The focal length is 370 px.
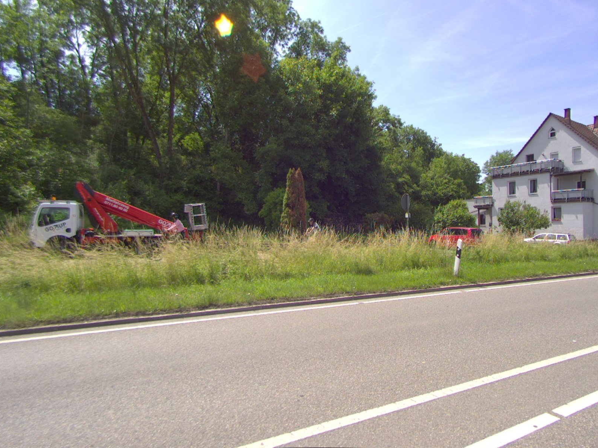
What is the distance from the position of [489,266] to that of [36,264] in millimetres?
11792

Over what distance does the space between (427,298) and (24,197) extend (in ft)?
73.1

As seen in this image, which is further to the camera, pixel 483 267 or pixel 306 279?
pixel 483 267

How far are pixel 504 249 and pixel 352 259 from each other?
6.77 m

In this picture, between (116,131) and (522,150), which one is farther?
(522,150)

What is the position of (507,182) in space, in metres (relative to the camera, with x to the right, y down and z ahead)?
(24.35, -4.63, 41.60)

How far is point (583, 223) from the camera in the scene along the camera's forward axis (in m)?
35.4

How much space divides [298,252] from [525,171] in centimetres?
3896

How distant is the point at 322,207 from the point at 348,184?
10.4 feet

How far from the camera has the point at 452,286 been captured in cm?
886

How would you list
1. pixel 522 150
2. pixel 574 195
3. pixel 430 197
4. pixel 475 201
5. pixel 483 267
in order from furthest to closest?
pixel 430 197
pixel 475 201
pixel 522 150
pixel 574 195
pixel 483 267

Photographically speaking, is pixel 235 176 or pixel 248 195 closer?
pixel 248 195

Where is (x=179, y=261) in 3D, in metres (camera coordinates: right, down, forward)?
(-2.66, 0.81, 8.44)

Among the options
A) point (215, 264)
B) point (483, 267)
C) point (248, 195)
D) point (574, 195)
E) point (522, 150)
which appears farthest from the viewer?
point (522, 150)

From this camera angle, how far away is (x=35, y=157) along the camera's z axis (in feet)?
84.9

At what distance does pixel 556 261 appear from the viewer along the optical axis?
12.5 m

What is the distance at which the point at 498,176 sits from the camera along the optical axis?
42.1 meters

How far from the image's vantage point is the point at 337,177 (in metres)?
32.6

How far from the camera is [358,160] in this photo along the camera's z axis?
34036mm

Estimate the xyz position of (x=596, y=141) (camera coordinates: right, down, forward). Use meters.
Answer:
(32.41, -8.68, 38.25)

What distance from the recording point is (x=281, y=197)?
21225 millimetres

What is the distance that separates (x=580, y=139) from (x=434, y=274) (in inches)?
1512

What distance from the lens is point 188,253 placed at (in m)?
8.54
